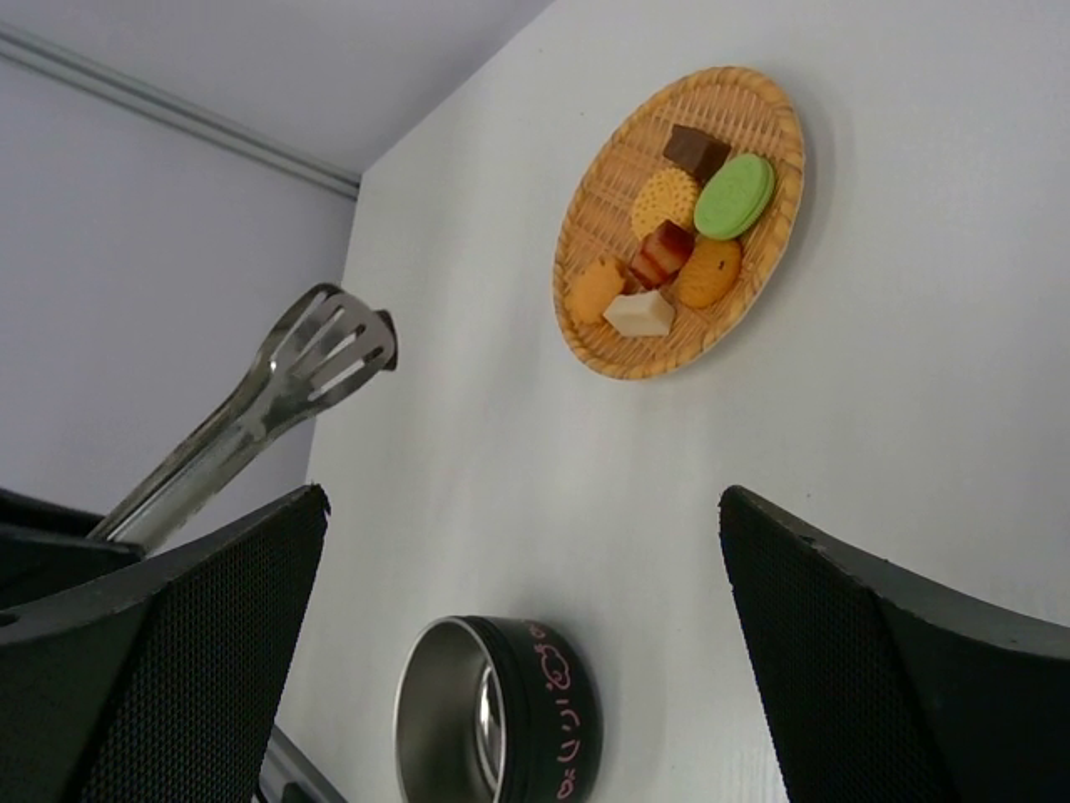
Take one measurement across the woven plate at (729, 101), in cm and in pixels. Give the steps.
Actual span ≈ 17.6 cm
Edges: (585, 364), (772, 82)
Span in pixels = sqrt((772 - 585)^2 + (364 - 82)^2) = 338 px
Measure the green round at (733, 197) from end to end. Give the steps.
Actual span ≈ 4.3 cm
Edges: (709, 236), (760, 158)
Span in pixels = sqrt((760 - 709)^2 + (236 - 158)^2) = 93 px
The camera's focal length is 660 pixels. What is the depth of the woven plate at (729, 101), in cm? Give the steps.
Distance from the camera = focal length * actual span / span in pixels = 660 * 17.6 / 338 = 34.4 cm
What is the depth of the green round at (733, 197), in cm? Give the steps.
Distance from the camera = focal length * actual span / span in pixels = 660 * 4.3 / 93 = 30.5 cm
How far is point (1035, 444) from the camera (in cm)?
22.3
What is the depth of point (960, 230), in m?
0.26
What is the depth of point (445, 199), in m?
0.67
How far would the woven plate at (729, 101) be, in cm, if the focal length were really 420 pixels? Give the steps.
Distance from the camera = focal length * actual span / span in pixels = 420 * 17.6 / 338 = 21.9 cm
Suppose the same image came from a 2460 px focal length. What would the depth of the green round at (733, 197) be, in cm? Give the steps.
Distance from the camera = focal length * actual span / span in pixels = 2460 * 4.3 / 93 = 113.7 cm
